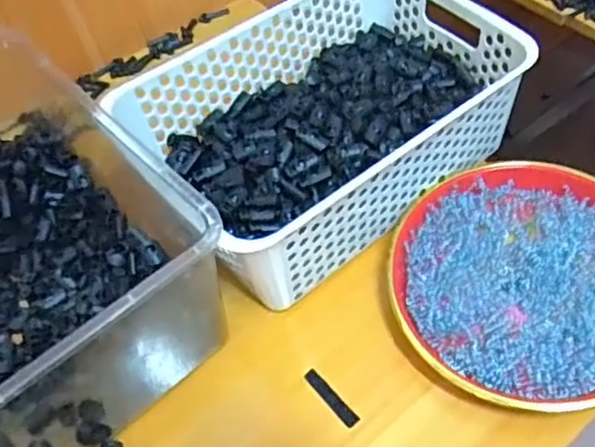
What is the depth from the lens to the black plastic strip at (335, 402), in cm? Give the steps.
Opposite edges: (307, 372), (355, 424)
Physical size across the line of sight: about 5.2 cm
Apparent size = sqrt((355 - 307)^2 + (424 - 372)^2) = 71 px
Focal length: about 650 px
Depth = focal length * physical size / apparent size = 650 * 5.2 / 71 = 47.6 cm
